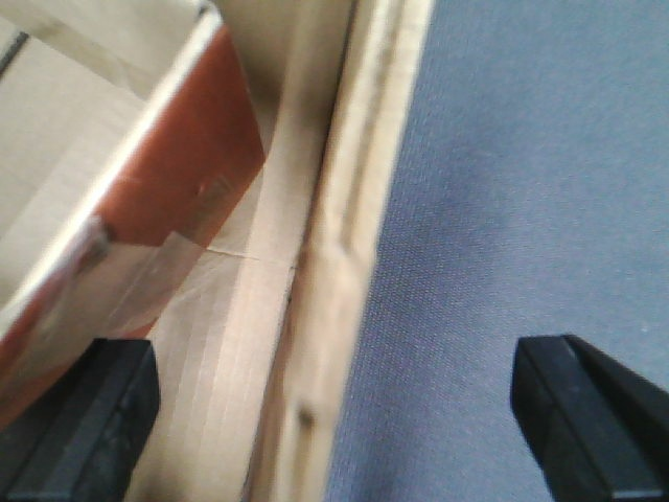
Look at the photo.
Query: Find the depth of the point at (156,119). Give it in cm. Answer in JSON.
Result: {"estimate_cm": 10.5}
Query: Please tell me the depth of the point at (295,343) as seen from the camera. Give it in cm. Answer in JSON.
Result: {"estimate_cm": 7.9}
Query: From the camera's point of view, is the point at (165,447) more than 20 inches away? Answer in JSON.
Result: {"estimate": false}
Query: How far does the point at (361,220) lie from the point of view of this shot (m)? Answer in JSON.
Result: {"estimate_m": 0.072}
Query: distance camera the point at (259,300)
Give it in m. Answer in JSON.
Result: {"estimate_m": 0.254}
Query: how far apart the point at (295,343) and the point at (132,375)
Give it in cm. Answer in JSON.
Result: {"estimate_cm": 3.3}
